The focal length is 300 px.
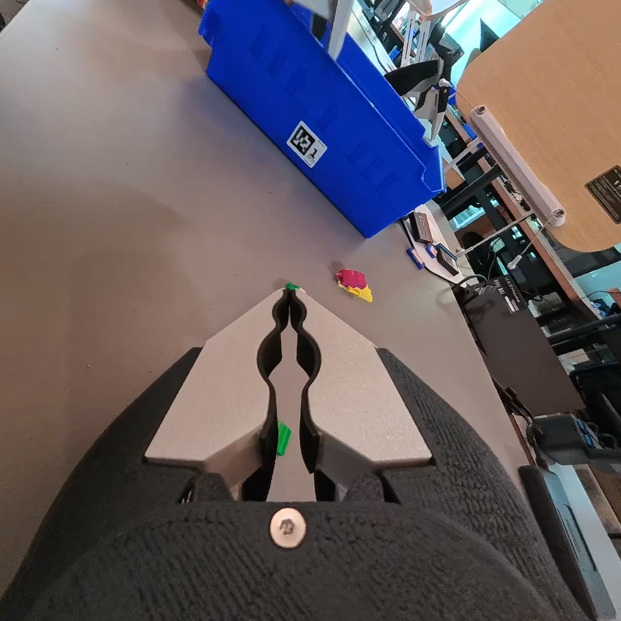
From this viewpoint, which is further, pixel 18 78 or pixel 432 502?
pixel 18 78

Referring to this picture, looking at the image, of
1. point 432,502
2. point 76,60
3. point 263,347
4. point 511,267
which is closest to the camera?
point 432,502

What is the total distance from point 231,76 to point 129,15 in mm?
104

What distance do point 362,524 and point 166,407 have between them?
5.2cm

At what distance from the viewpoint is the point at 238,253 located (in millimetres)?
232

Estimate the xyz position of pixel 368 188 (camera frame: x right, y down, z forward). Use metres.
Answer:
(0.063, -0.139, 0.359)

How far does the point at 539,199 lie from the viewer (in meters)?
0.466

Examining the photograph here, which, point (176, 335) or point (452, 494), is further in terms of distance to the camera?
point (176, 335)

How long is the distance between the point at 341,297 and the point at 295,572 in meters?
0.262

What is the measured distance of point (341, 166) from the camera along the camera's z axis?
35.2cm

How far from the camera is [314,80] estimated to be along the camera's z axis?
30.5cm

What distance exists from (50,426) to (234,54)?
1.197 feet

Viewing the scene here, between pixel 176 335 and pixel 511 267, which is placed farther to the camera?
pixel 511 267

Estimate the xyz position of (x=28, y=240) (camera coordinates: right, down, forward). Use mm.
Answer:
(-139, -33, 139)

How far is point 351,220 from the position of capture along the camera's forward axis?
391 millimetres

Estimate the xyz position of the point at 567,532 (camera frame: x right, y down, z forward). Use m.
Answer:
(0.261, 0.229, 0.323)

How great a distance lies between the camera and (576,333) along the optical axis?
1.375m

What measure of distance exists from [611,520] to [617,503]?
0.222 metres

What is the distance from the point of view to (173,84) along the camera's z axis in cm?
28.3

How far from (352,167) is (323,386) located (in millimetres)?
324

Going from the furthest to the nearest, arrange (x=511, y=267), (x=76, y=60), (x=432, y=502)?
(x=511, y=267), (x=76, y=60), (x=432, y=502)

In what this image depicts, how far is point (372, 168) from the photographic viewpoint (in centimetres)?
34.3

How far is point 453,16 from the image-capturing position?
481.8 centimetres
